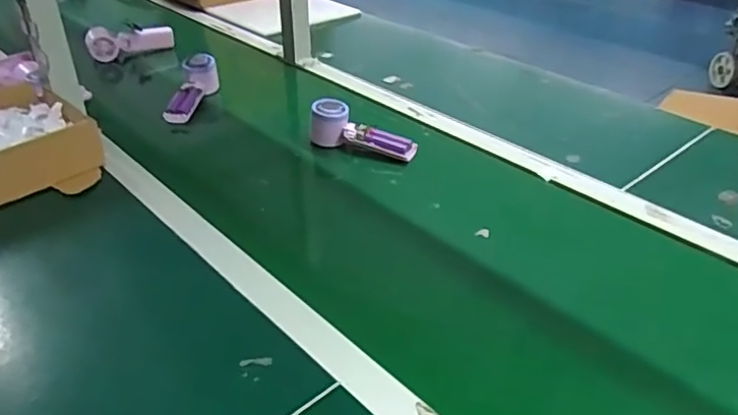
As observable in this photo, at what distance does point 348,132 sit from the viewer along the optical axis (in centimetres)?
88.7

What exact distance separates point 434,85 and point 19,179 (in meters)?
0.662

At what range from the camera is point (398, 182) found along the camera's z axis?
83.0cm

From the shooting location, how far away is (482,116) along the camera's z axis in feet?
3.238

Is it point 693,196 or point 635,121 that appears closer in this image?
point 693,196

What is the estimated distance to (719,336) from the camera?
561mm

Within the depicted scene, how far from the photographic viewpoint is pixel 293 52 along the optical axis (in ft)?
3.778

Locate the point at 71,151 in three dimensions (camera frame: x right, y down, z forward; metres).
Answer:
(-0.387, -0.073, 0.794)

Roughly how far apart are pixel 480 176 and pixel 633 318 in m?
0.297

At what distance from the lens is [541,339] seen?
62.6 cm

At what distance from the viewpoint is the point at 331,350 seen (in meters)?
0.571

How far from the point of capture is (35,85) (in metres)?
0.931

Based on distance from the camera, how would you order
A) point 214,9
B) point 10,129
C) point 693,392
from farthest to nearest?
point 214,9, point 10,129, point 693,392

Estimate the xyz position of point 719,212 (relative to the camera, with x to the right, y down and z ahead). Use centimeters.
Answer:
(43.7, 0.6, 76.2)

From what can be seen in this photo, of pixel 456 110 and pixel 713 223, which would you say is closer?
pixel 713 223

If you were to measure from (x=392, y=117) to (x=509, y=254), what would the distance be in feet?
1.223

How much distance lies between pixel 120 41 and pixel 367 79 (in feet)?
1.594

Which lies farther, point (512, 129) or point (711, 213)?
point (512, 129)

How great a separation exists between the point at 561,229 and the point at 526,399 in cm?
20.7

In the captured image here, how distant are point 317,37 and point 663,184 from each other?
0.777m

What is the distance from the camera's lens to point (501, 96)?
1.039 m

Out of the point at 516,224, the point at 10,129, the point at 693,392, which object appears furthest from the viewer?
the point at 10,129

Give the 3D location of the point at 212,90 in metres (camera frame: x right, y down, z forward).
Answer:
(-0.264, -0.199, 1.033)
